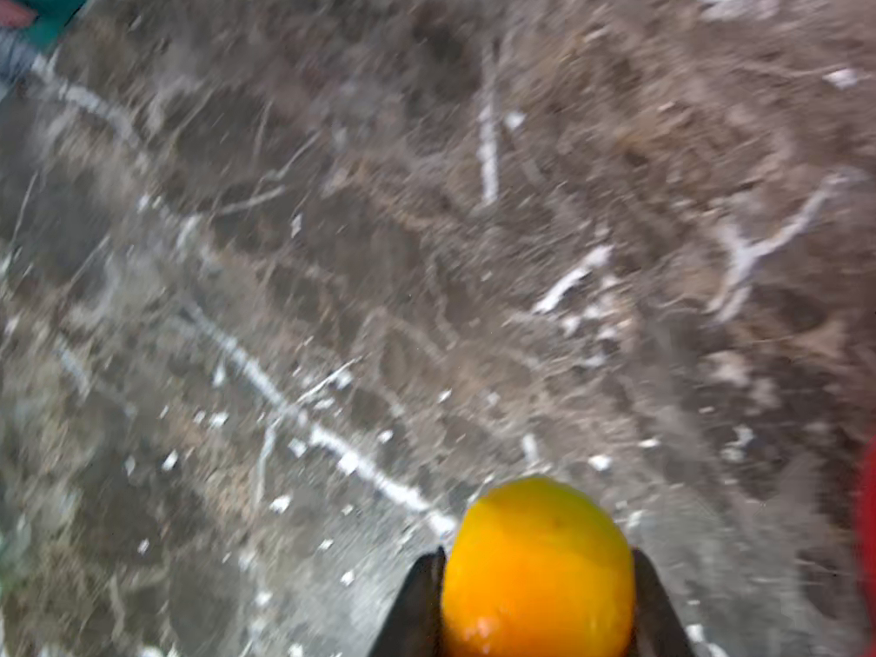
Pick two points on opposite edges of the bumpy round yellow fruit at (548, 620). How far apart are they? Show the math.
Real size ≈ 2.4 cm
Endpoints: (441, 610), (631, 628)
Apparent size = √((631 - 441)² + (628 - 610)²) = 191 px
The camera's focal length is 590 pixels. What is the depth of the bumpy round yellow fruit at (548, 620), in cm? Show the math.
Distance from the camera = focal length × real size / apparent size = 590 × 2.4 / 191 = 7.4 cm
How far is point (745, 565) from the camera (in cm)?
19.9
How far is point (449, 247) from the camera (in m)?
0.274
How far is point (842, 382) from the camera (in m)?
0.208
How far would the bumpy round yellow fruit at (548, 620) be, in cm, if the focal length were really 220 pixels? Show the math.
Distance from the camera = focal length × real size / apparent size = 220 × 2.4 / 191 = 2.8 cm
